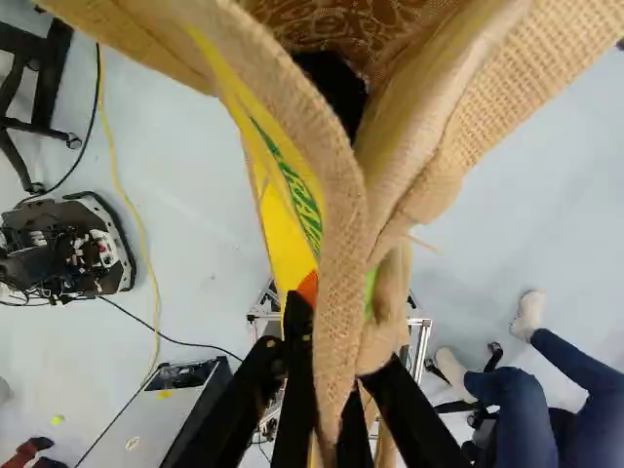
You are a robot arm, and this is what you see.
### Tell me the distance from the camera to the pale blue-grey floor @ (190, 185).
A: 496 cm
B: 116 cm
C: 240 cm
B

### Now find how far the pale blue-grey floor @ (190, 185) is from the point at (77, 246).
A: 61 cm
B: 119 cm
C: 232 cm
A

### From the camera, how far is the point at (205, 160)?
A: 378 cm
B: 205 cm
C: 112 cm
C

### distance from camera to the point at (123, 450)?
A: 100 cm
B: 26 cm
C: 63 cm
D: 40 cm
A

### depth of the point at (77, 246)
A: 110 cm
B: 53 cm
A

